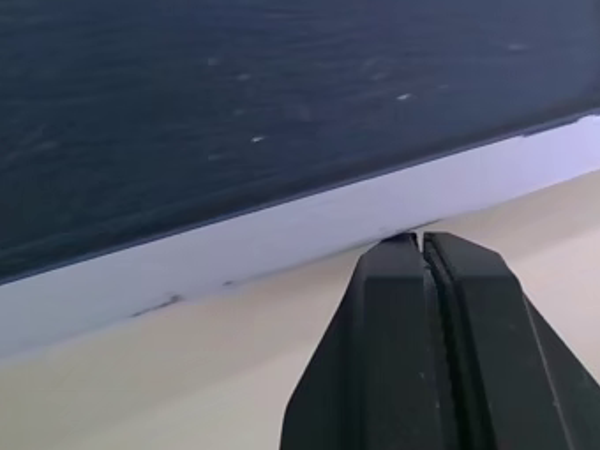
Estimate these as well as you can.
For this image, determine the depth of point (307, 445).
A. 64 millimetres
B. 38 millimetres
A.

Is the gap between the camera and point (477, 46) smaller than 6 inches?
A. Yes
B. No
A.

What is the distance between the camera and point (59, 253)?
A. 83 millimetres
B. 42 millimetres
A.

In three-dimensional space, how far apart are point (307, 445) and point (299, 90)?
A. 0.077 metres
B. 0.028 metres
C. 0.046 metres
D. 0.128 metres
C.

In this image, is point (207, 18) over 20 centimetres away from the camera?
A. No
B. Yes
A.

